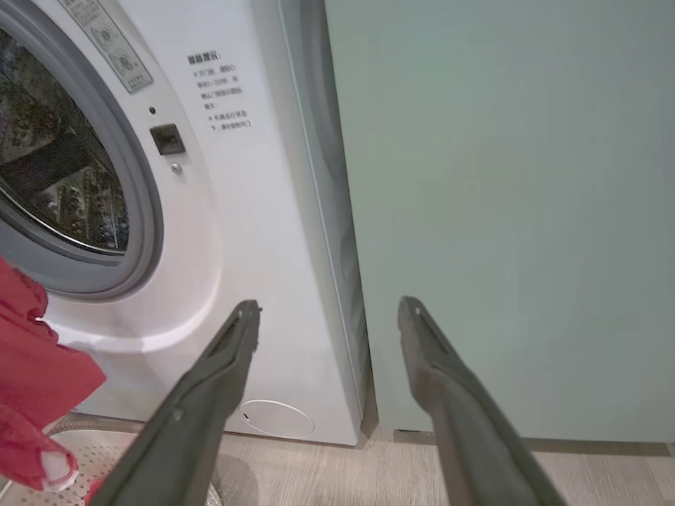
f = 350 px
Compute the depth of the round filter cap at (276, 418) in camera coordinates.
0.485 m.
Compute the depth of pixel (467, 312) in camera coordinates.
0.312 m.
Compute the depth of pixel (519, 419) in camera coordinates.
0.407 m.
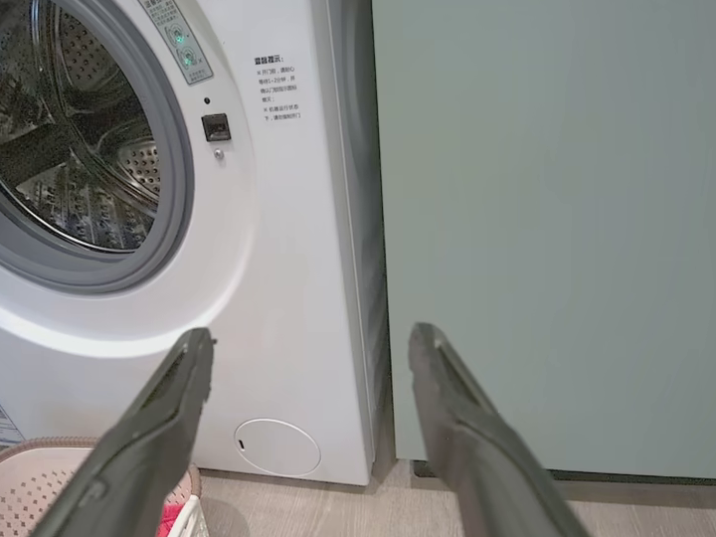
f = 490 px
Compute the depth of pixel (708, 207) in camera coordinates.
0.389 m.
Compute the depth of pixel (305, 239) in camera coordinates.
0.434 m.
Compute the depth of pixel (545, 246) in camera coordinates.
0.420 m.
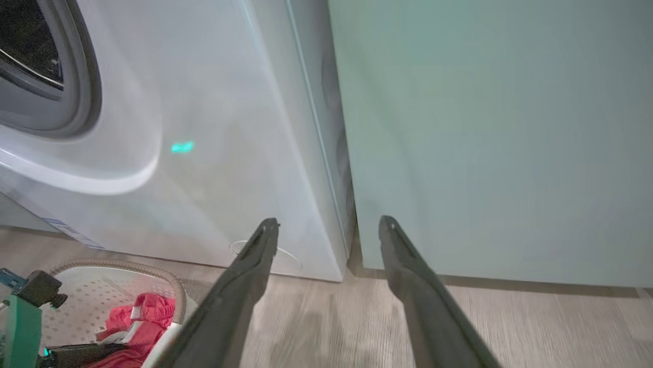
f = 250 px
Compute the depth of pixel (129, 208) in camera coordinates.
0.334 m.
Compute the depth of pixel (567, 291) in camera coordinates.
0.357 m.
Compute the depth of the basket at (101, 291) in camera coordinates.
0.405 m.
